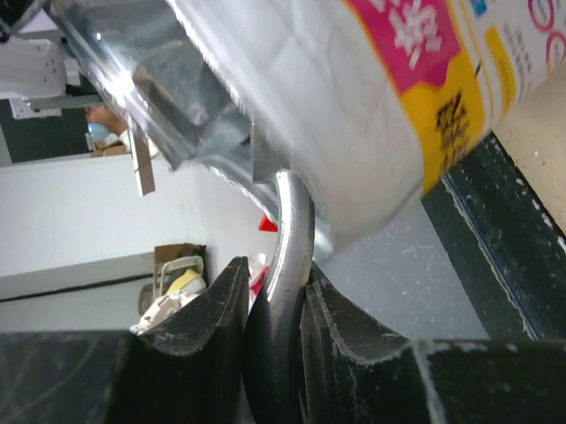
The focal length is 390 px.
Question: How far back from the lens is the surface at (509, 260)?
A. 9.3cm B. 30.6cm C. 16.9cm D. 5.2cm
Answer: B.

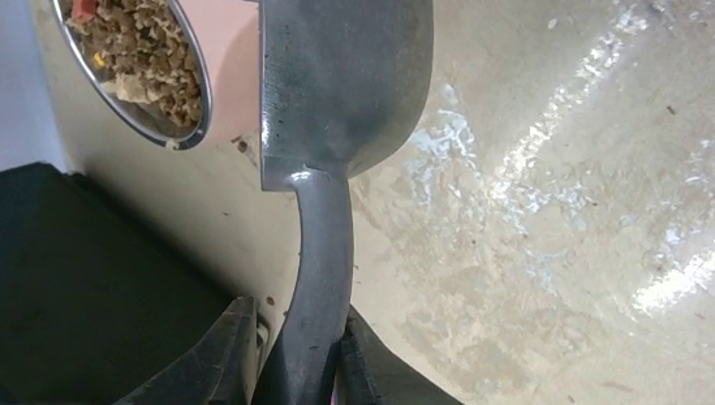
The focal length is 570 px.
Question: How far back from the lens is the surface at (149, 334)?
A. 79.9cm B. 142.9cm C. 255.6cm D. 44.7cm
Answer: D.

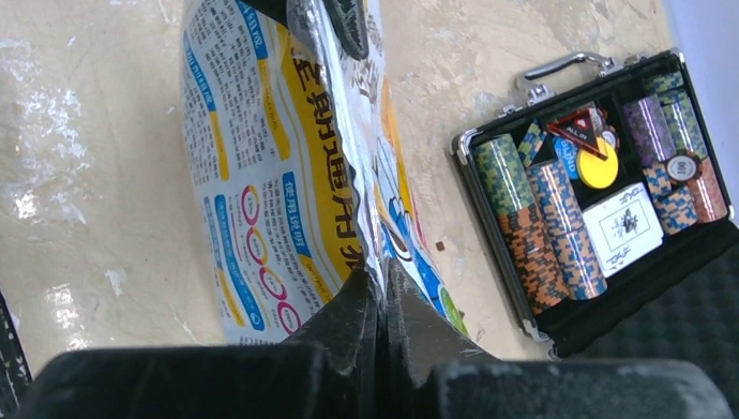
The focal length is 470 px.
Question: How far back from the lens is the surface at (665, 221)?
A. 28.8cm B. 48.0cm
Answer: B.

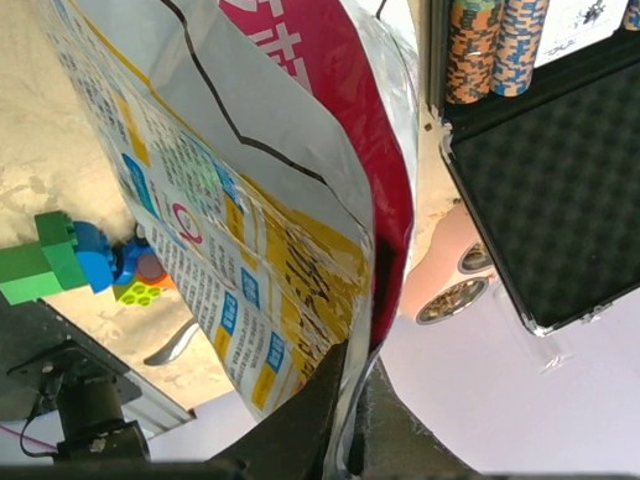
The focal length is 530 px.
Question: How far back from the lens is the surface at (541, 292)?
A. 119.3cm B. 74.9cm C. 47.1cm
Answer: C.

